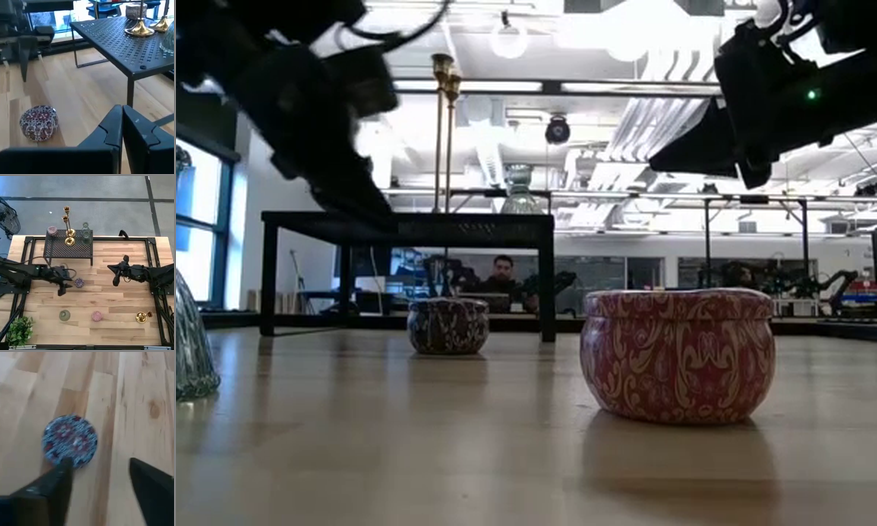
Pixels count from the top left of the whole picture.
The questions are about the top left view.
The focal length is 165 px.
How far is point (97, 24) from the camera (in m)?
0.441
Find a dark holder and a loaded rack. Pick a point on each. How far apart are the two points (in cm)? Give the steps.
Dark holder: at (37, 123), depth: about 27.8 cm
Loaded rack: at (146, 47), depth: about 30.3 cm
Offset in the image plane: about 23.2 cm
Depth offset = 30.3 - 27.8 = 2.5 cm
Total distance = sqrt(offset in the image plane^2 + depth offset^2) = sqrt(23.2^2 + 2.5^2) = 23.3 cm
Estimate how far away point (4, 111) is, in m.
0.353
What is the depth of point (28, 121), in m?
0.279
